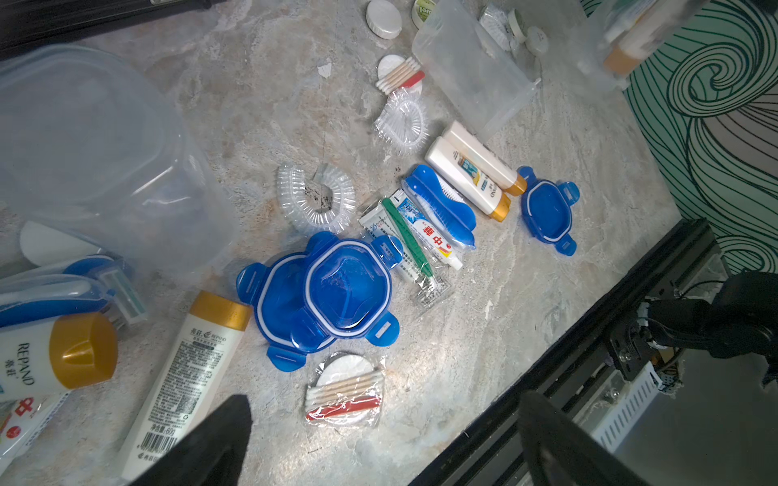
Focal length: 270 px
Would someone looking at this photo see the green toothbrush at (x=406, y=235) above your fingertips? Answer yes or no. Yes.
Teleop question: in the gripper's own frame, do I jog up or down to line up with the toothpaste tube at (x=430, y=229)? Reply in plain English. To aim directly at the toothpaste tube at (x=430, y=229), the end effector must shift, in its own frame, down.
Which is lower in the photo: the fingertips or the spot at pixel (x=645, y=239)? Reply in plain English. In the photo, the fingertips appear lower than the spot at pixel (x=645, y=239).
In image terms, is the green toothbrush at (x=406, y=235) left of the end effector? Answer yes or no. No.
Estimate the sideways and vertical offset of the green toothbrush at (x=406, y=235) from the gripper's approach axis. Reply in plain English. In the gripper's frame, pointing the fingers straight at the green toothbrush at (x=406, y=235) calls for a shift of 2.4cm right and 3.2cm down.
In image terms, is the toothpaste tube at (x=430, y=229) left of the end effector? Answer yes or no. No.
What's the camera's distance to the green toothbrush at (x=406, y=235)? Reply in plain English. The range from the camera to the green toothbrush at (x=406, y=235) is 28.9cm.
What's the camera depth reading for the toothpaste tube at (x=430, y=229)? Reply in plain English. The camera is separated from the toothpaste tube at (x=430, y=229) by 30.2cm.
